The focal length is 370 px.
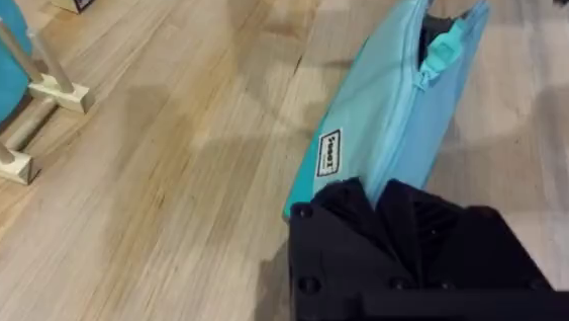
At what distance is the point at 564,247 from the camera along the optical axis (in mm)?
277

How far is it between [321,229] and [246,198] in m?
0.142

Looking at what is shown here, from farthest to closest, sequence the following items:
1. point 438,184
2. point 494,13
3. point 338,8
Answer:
point 494,13 > point 338,8 > point 438,184

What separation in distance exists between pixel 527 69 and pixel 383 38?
234mm

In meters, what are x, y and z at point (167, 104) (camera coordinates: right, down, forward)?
(-0.097, -0.046, 0.303)

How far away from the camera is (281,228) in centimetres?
25.8

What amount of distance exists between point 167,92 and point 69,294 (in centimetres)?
16.6

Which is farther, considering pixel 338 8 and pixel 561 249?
pixel 338 8

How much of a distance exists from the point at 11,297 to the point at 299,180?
0.188 metres

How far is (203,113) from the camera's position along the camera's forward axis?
303mm

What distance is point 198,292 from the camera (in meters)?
0.230

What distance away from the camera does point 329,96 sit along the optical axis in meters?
0.328

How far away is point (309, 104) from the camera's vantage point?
1.050 feet

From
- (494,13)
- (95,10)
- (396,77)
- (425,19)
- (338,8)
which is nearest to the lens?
(396,77)

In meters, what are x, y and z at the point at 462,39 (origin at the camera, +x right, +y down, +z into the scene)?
(0.112, -0.075, 0.231)

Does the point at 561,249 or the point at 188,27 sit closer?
the point at 561,249

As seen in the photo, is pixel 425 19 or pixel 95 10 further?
pixel 95 10

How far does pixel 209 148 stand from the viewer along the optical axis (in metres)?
0.286

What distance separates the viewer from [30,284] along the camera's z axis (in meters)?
0.222

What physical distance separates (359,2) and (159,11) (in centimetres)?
21.2

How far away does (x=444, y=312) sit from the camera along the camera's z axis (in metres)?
0.087

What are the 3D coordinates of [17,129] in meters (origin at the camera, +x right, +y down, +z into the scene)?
(-0.195, -0.023, 0.268)
